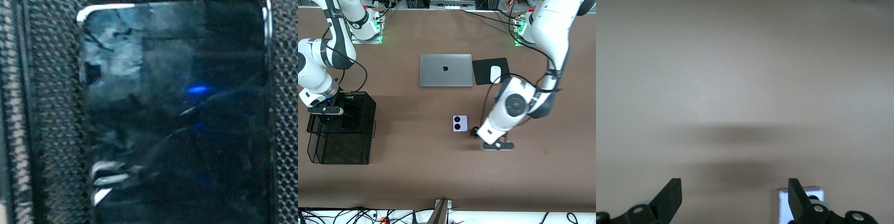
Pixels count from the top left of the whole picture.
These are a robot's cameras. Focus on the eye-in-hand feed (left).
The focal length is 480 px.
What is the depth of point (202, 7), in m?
0.18
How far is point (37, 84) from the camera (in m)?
0.19
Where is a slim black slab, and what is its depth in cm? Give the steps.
Pixel: (181, 196)
Opposite edges: (90, 198), (272, 192)
Size in the image = sqrt((272 - 90)^2 + (198 - 192)^2) = 182 px
True size ≈ 7.2 cm
Distance = focal length * true size / size in the image = 480 * 7.2 / 182 = 19.0 cm
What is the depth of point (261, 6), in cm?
17.8
